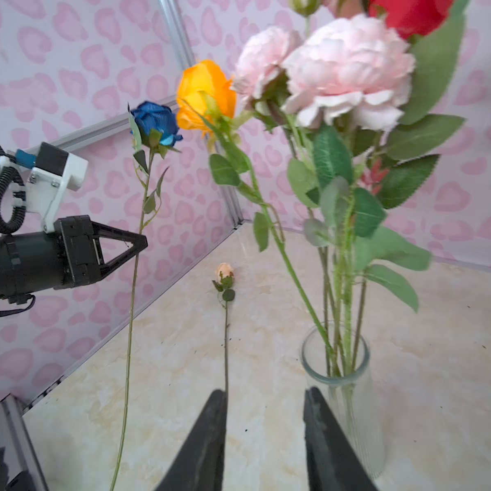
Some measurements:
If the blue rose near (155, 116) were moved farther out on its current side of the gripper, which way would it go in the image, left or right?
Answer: Left
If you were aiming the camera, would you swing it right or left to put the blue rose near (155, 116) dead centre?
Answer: Left
